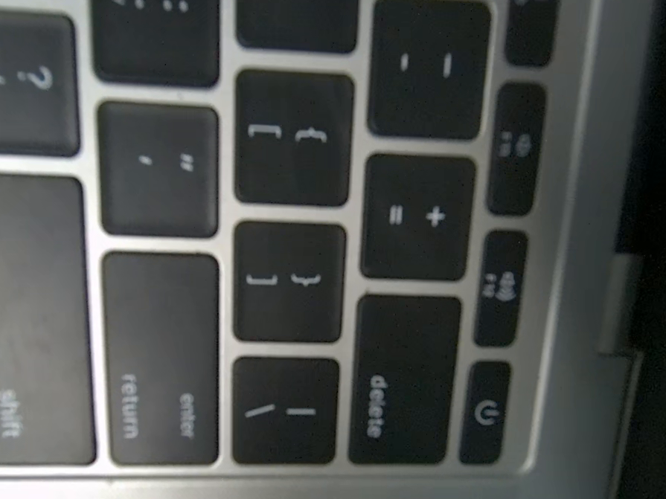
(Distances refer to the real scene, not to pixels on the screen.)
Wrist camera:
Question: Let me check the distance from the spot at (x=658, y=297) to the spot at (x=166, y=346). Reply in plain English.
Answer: Approximately 78mm.

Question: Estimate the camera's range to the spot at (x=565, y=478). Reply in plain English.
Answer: Looks like 85mm.

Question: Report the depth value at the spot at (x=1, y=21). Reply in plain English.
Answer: It's 65mm away.

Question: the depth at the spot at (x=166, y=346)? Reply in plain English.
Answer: Estimated at 72mm.

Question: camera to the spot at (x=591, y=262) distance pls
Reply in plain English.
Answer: 81mm.

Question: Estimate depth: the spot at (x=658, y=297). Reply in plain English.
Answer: Estimated at 84mm.

